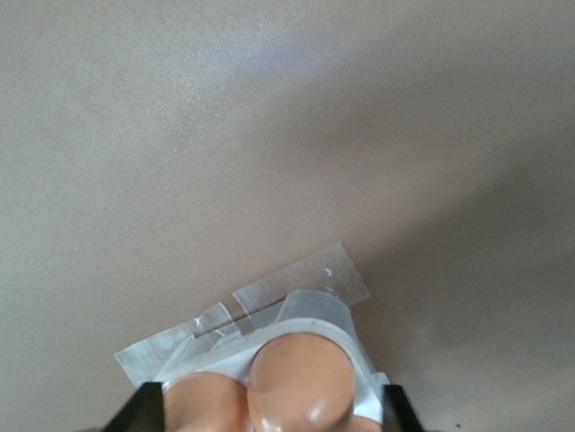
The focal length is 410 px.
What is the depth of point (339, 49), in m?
0.156
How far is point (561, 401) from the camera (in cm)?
20.1
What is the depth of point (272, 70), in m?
0.160
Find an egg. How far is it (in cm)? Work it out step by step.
Location: (302, 376)
Opposite edges: (248, 396), (354, 396)
Size in the image = 354 − 248 = 106 px
True size ≈ 3.8 cm
Depth = focal length × true size / size in the image = 410 × 3.8 / 106 = 14.7 cm
